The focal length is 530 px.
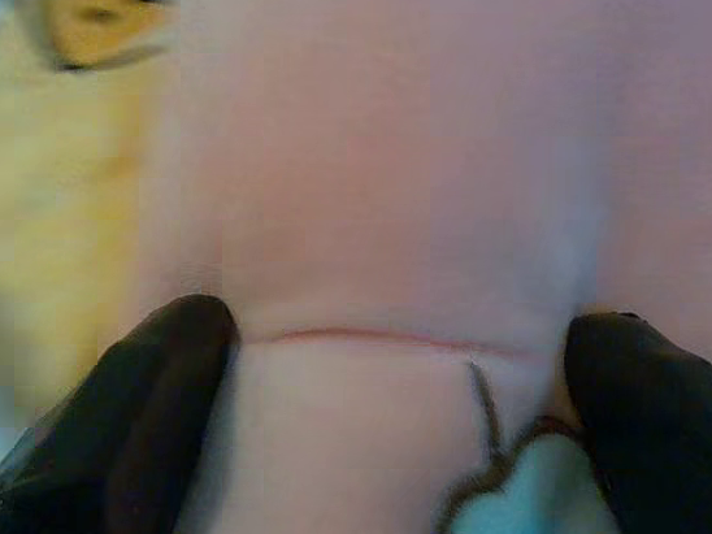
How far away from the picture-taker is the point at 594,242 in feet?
0.291

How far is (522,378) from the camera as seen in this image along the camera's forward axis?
3.25 inches

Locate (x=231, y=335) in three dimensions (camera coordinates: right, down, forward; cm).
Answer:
(-2.0, 1.1, 8.7)

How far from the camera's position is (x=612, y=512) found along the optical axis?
0.078 meters

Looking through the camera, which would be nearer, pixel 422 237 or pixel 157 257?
pixel 422 237

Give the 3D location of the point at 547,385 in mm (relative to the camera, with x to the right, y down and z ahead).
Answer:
(30, 19, 84)

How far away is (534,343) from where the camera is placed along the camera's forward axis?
0.275 feet

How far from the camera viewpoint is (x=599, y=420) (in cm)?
8.0

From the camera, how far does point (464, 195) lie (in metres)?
0.080

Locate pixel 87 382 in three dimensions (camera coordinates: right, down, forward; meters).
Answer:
(-0.035, 0.015, 0.069)

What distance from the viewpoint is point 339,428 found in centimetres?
7.7

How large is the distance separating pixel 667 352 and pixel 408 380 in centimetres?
3.8

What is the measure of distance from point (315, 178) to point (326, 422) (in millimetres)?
37

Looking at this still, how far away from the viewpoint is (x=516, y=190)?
82mm

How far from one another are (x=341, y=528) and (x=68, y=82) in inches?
8.53

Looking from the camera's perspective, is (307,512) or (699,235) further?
(699,235)

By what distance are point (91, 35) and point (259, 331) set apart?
0.207 metres

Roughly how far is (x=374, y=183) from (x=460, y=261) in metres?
0.017

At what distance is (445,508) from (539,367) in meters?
0.027

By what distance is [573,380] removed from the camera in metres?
0.084
